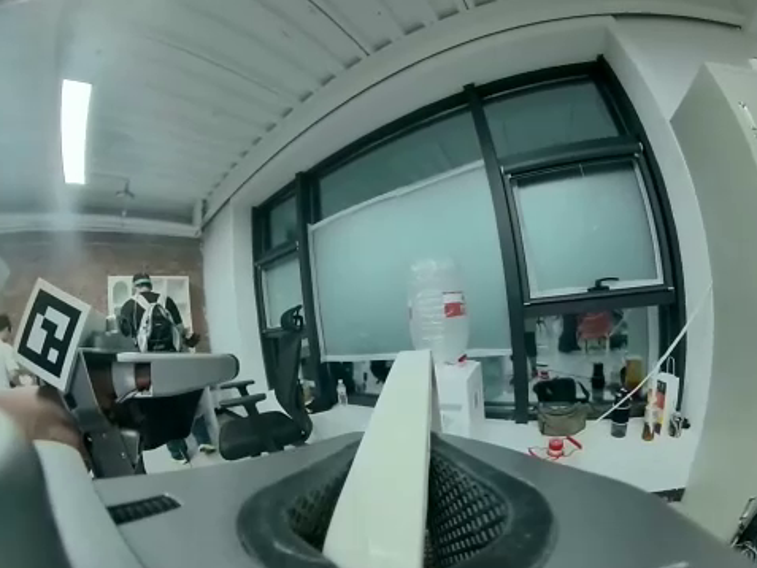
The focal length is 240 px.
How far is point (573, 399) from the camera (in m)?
1.33
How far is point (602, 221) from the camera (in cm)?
105.2
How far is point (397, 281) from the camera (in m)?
1.69
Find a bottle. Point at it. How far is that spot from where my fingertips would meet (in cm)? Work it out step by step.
Where the fingertips would meet: pixel (387, 425), depth ≈ 10.7 cm
Bottle: pixel (437, 308), depth ≈ 93.9 cm
Ahead = object depth − fingertip depth = 93.9 − 10.7 = 83.2 cm
Right of the fingertips ≈ 14.6 cm
Down from the fingertips ≈ -7.1 cm
Total distance = √(ahead² + right² + down²) = √(83.2² + 14.6² + (-7.1)²) = 84.8 cm
